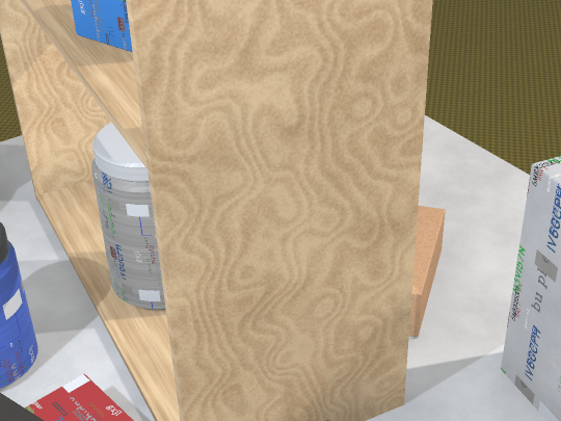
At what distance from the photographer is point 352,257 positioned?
0.526m

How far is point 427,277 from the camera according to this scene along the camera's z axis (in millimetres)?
677

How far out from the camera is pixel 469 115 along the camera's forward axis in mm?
2252

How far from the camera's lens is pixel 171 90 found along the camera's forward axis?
0.418 m

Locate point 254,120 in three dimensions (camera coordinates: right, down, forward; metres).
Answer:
(-0.013, -0.044, 0.447)

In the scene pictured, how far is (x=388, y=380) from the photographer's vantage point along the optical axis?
0.600 meters

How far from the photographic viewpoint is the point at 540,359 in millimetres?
594

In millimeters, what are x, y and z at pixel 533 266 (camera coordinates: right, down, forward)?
(157, 35, 576)

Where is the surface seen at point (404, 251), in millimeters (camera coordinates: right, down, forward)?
(73, 24, 544)

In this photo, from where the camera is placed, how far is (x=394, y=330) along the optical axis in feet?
1.891

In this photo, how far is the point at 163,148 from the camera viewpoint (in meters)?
0.431

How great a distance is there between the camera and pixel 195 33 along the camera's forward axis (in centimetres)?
40.9
